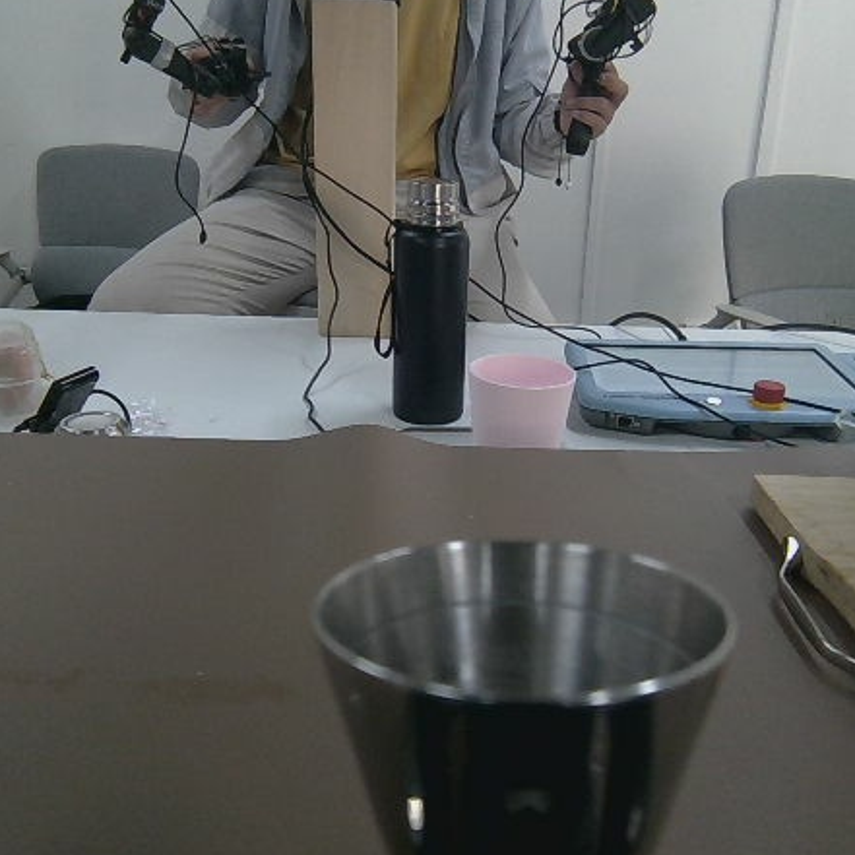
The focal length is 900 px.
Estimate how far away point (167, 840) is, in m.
0.27
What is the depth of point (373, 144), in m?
1.08
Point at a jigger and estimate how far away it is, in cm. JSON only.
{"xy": [557, 766], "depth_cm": 16.9}
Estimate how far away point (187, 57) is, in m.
1.30
